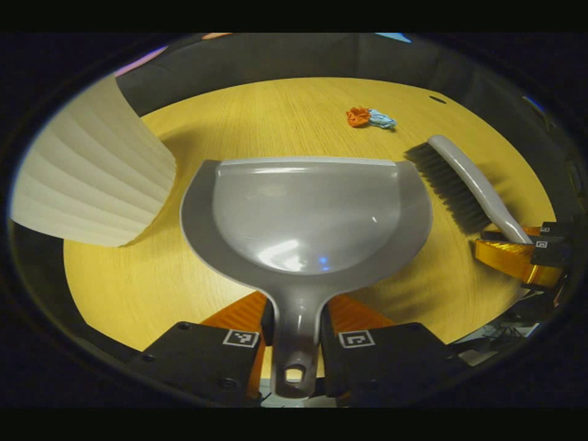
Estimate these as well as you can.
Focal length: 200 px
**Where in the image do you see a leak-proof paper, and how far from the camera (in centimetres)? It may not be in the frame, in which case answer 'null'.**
null

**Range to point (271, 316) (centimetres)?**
9.6 centimeters.

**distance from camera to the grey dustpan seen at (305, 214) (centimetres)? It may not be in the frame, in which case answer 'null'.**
Close to 16.7 centimeters.

